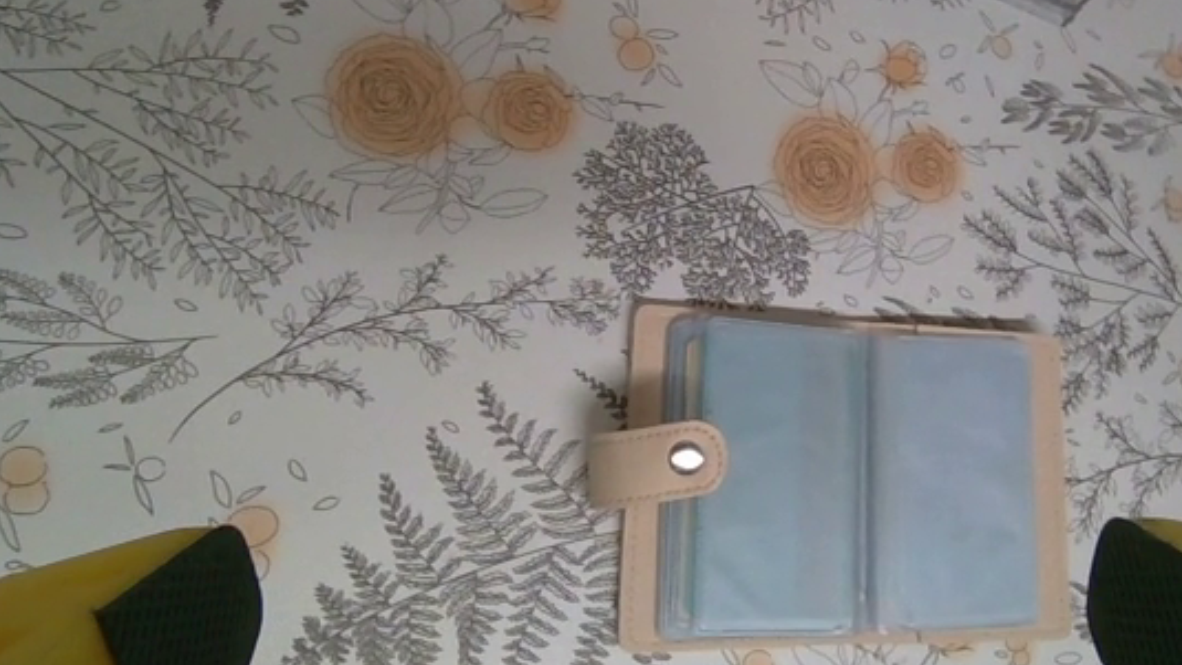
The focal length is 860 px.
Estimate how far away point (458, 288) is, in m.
0.259
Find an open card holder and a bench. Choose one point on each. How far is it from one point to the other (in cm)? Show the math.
Open card holder: at (856, 482), depth ≈ 27.8 cm
Bench: at (272, 270), depth ≈ 24.4 cm
Gap across the image ≈ 18.7 cm
Depth gap = 27.8 - 24.4 = 3.4 cm
Straight-line distance = √(gap across the image² + depth gap²) = √(18.7² + 3.4²) = 19.0 cm
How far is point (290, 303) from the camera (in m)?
0.244
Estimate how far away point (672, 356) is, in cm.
27.0
